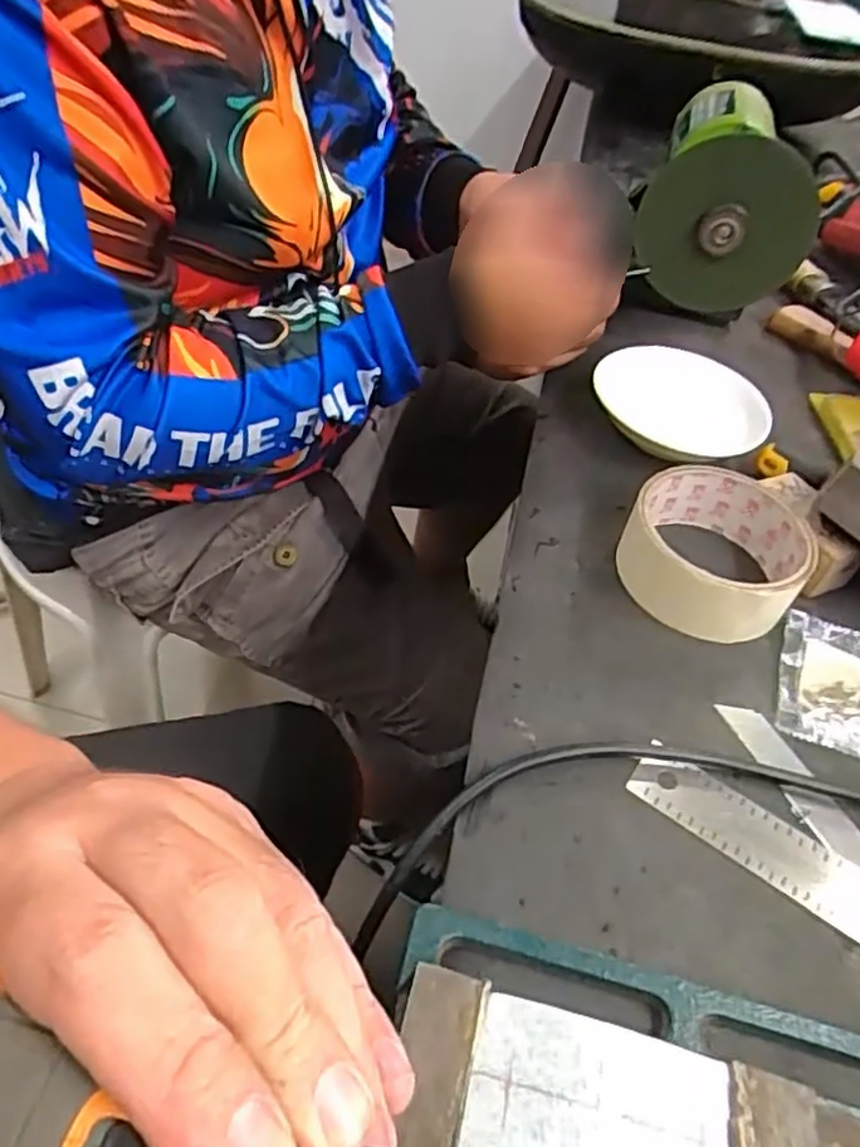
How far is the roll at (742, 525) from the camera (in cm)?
37.9
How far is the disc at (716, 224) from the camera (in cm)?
47.6
